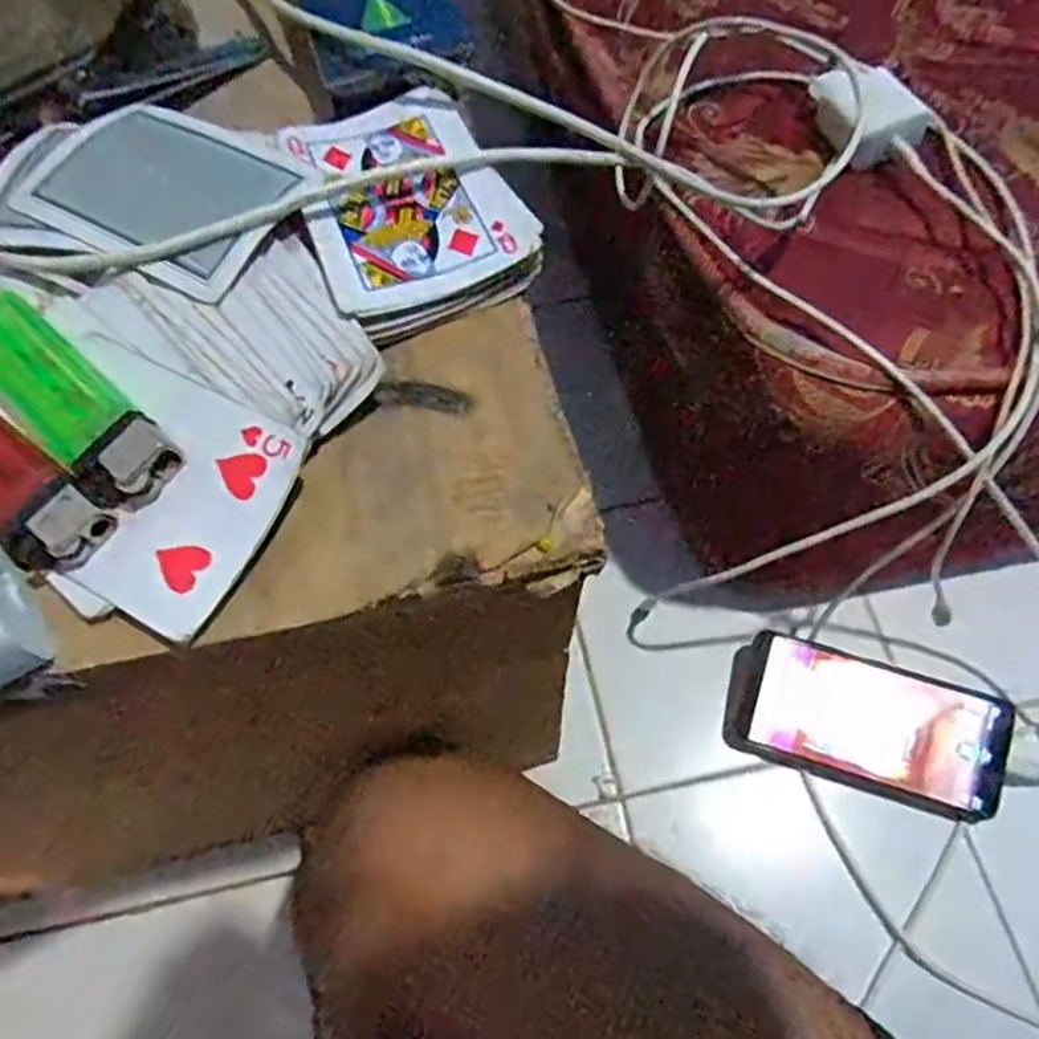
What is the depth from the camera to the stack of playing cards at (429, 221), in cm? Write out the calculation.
Opposite edges: (378, 105), (455, 314)
Actual span across the view: about 7.2 cm
Span in pixels = sqrt((455 - 378)^2 + (314 - 105)^2) = 223 px
Focal length: about 780 px
Distance from the camera = focal length * actual span / span in pixels = 780 * 7.2 / 223 = 25.2 cm
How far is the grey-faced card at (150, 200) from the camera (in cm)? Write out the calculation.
Opposite edges: (25, 142), (266, 239)
Actual span across the view: about 8.4 cm
Span in pixels = sqrt((266 - 25)^2 + (239 - 142)^2) = 260 px
Distance from the camera = focal length * actual span / span in pixels = 780 * 8.4 / 260 = 25.2 cm
